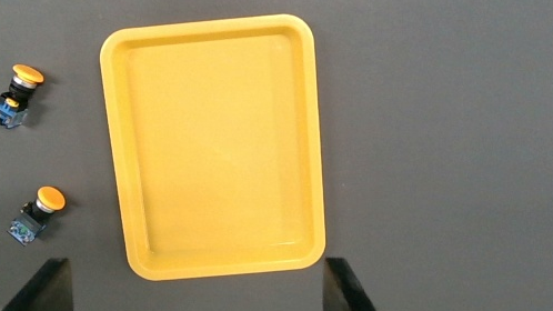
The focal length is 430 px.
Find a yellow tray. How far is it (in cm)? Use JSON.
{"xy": [209, 148], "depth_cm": 57.6}
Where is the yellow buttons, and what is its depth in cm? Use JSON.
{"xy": [16, 94], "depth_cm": 54.4}
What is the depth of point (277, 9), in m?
0.548
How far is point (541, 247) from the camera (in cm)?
59.3
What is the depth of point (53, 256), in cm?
60.8
